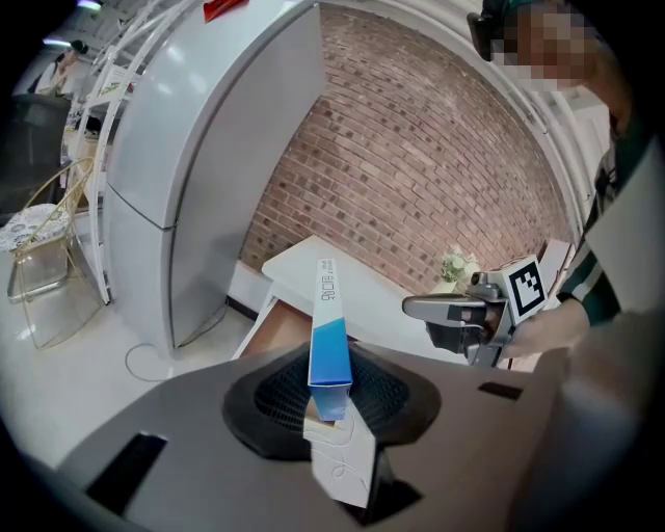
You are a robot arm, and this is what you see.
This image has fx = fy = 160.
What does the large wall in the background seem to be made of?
Brick

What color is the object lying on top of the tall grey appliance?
Red

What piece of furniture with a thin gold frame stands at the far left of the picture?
A chair

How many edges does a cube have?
Twelve

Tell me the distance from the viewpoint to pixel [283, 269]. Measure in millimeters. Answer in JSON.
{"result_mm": 366}

